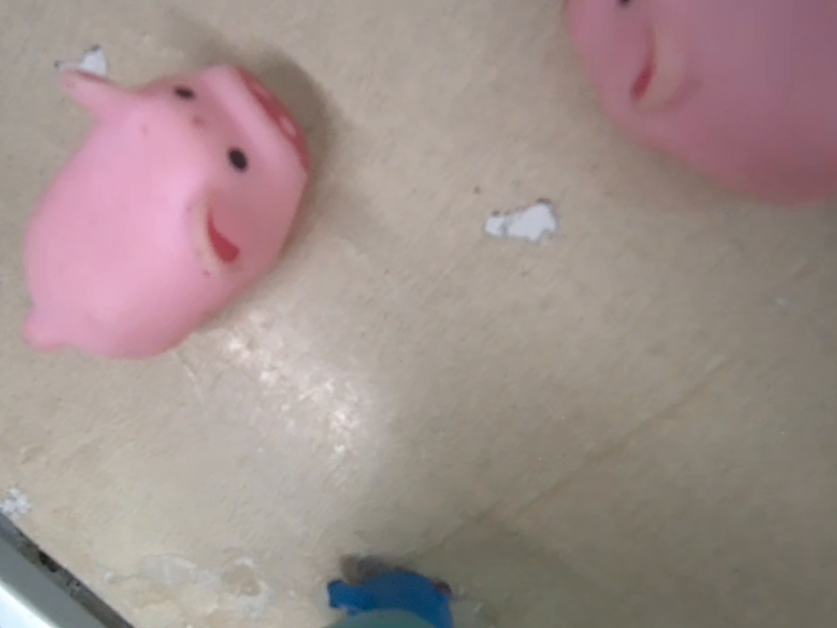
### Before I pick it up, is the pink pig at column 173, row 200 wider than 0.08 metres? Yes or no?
no

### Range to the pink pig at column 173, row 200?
Around 85 millimetres.

